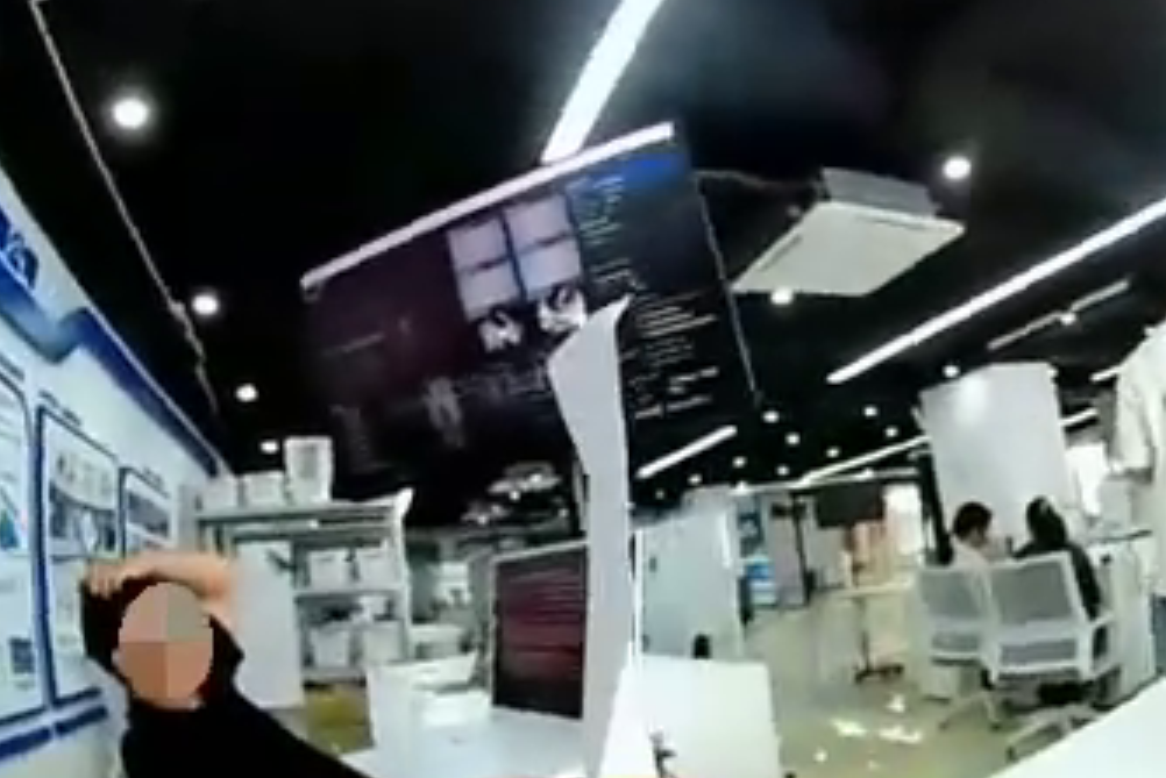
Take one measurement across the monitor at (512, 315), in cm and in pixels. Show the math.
True span ≈ 35.2 cm
Opposite edges: (479, 196), (554, 461)
Span in the image = √((554 − 479)² + (461 − 196)²) = 275 px
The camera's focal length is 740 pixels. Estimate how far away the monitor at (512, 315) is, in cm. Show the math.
Depth = focal length × true span / span in the image = 740 × 35.2 / 275 = 94.7 cm
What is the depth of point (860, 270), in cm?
352.4
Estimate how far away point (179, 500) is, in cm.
414.2
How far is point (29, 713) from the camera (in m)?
1.736
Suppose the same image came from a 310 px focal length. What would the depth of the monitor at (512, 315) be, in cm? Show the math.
Depth = focal length × true span / span in the image = 310 × 35.2 / 275 = 39.7 cm
